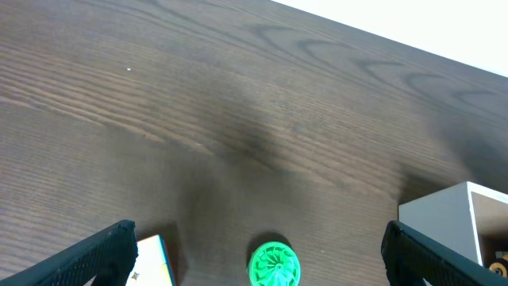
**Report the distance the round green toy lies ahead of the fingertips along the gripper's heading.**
4.1 inches

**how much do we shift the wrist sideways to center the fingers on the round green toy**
0.7 inches to the right

